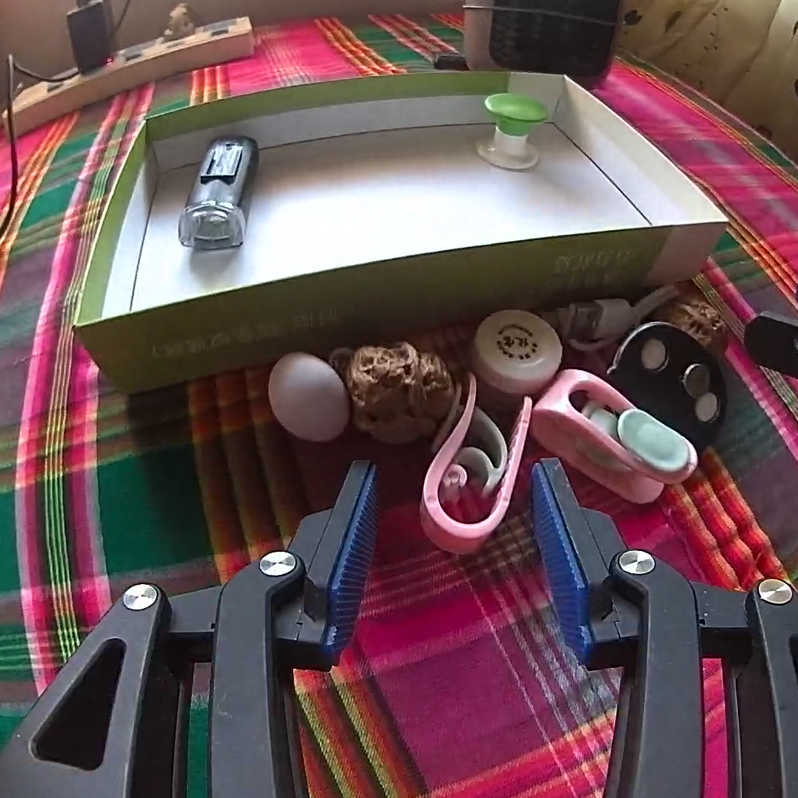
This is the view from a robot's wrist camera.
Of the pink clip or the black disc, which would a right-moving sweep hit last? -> the black disc
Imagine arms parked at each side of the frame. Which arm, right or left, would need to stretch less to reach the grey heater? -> right
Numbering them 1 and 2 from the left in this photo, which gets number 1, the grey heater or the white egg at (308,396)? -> the white egg
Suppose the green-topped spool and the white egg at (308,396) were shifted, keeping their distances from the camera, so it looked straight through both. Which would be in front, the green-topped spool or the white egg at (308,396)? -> the white egg
